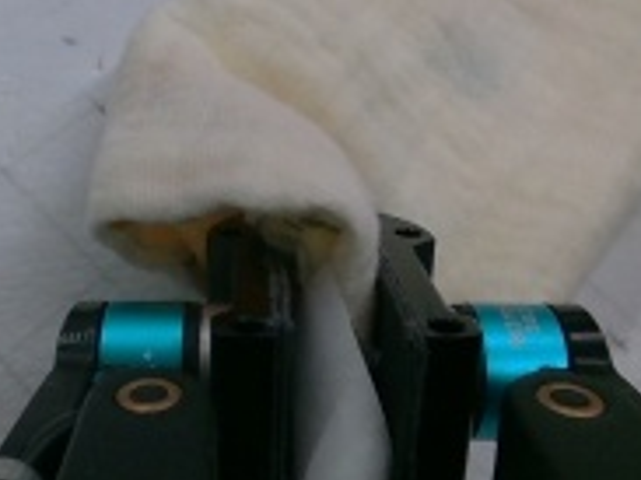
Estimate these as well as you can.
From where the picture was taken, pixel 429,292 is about 8.3 cm away.
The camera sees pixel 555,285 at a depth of 12.8 cm.
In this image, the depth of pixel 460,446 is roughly 7.7 cm.
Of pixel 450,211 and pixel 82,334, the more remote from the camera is pixel 450,211.
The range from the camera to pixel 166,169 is 8.5 cm.
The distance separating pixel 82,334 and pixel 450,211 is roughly 5.6 cm.
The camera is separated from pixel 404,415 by 7.8 cm.
